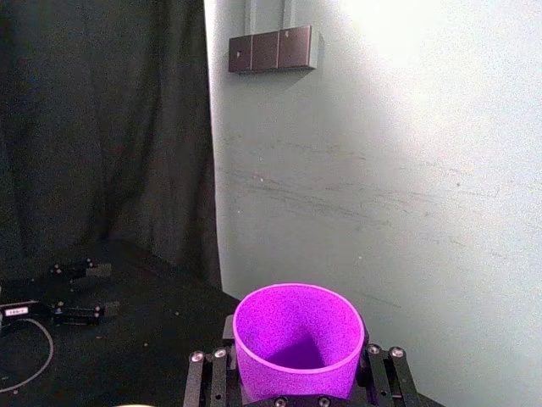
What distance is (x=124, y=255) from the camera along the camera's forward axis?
0.83 metres

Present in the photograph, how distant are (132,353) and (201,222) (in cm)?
53.8

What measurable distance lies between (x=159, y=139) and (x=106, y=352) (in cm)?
63.7

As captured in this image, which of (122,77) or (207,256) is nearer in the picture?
(122,77)

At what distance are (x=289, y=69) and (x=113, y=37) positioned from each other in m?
0.45

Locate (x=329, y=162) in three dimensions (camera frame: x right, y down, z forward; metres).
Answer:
(0.143, -0.102, 0.819)

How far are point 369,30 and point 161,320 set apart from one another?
0.72 m

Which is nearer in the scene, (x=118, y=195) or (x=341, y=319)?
(x=341, y=319)

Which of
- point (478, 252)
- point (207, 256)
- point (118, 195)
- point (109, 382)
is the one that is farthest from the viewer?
point (207, 256)

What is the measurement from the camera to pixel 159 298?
64.3cm

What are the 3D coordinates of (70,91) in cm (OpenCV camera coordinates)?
(-47.6, -26.7, 78.8)

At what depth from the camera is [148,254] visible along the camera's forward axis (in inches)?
33.49

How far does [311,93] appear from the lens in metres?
0.82

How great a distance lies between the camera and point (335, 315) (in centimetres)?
15.3

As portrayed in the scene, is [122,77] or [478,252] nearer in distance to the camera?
[478,252]

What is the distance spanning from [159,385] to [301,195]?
0.57 m

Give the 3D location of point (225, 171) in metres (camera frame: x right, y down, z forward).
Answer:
(-0.142, -0.102, 1.056)

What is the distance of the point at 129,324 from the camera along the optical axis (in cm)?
56.0

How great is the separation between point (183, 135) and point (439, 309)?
80.4cm

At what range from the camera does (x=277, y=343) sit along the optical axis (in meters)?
0.16

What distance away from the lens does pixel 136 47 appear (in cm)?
86.9

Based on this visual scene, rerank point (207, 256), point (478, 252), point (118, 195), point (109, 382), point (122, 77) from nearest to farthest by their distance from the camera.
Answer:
point (109, 382), point (478, 252), point (122, 77), point (118, 195), point (207, 256)

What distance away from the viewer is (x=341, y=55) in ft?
2.50
